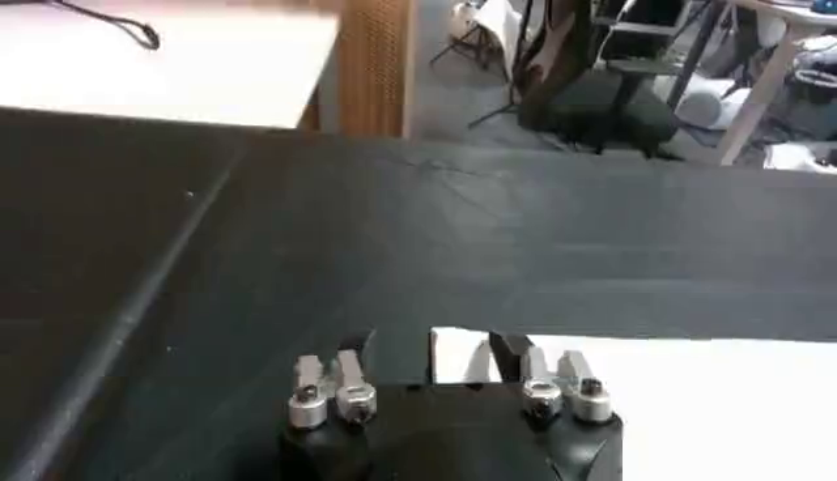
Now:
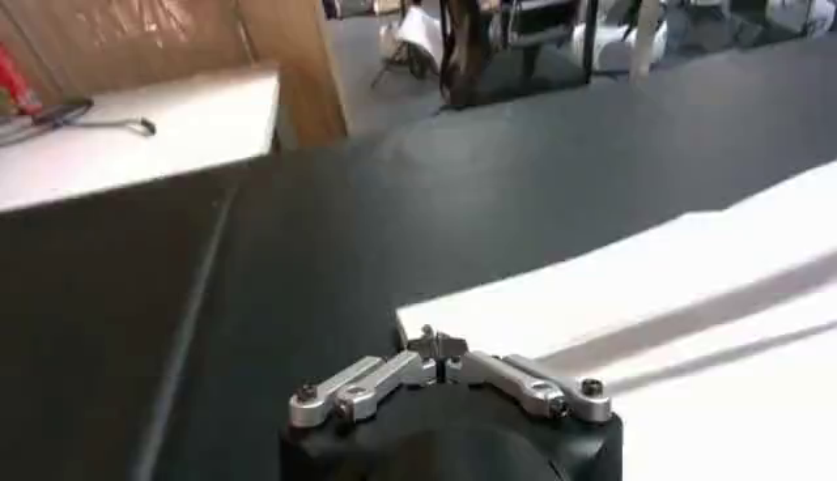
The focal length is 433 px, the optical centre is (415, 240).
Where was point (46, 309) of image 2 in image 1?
out of view
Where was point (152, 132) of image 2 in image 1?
[154, 45]
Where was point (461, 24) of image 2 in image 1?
[559, 25]
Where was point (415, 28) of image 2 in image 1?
[494, 14]
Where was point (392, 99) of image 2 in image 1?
[449, 83]
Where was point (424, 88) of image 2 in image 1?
[486, 81]
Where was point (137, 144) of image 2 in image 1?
[133, 55]
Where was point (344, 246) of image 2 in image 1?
[376, 368]
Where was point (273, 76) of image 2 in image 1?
[333, 20]
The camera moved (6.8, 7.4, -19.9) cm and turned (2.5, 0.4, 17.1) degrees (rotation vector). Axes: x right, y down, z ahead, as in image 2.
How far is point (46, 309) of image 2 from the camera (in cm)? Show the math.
Match in image 1: out of view, so can't triangulate
Depth: about 41.2 cm
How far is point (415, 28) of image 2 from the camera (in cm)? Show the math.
Match in image 1: (494, 14)
Lens distortion: small
Without the rotation = (494, 14) rotated by (-2.5, -0.4, -17.1) degrees = (424, 25)
Parallax in x = 424 - 415 = 9 px, too small to triangulate
Depth: about 318.0 cm
